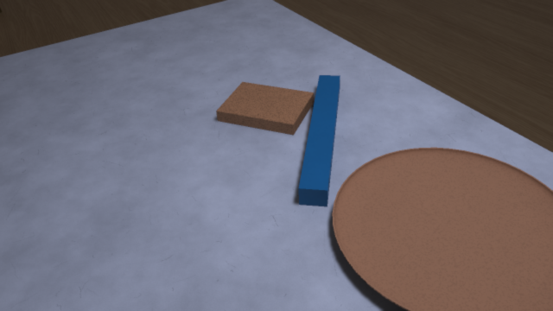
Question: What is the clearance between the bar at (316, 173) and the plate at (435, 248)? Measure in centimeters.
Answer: 0.9 centimetres

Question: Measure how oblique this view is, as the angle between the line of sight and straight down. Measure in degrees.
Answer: 52°

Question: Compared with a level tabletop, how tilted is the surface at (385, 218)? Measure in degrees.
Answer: 0°

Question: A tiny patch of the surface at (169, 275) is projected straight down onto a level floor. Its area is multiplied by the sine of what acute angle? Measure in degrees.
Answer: 90°

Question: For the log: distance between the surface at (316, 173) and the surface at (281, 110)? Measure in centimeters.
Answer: 14.9 centimetres

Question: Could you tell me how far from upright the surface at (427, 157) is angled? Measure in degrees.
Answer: 67°

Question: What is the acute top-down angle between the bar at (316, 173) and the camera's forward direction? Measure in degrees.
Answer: 12°

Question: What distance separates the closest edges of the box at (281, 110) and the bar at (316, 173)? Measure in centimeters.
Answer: 0.4 centimetres

